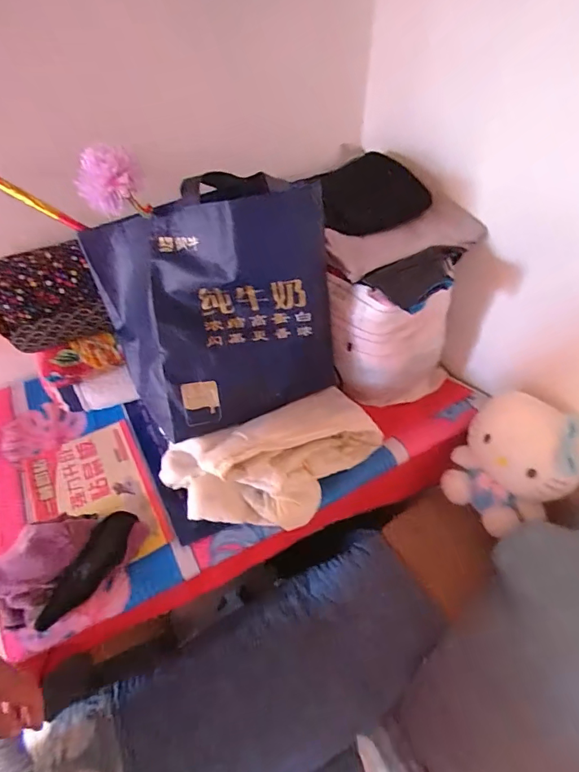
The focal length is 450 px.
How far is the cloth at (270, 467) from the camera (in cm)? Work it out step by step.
Edges: (187, 503), (382, 433)
Actual size ≈ 29.4 cm
Size in the image = √((382 - 187)² + (503 - 433)²) = 207 px
Distance from the camera = focal length · actual size / size in the image = 450 · 29.4 / 207 = 63.9 cm
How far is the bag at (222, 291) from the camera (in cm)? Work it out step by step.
Edges: (187, 179), (275, 410)
Actual size ≈ 33.9 cm
Size in the image = √((275 - 187)² + (410 - 179)²) = 247 px
Distance from the camera = focal length · actual size / size in the image = 450 · 33.9 / 247 = 61.8 cm
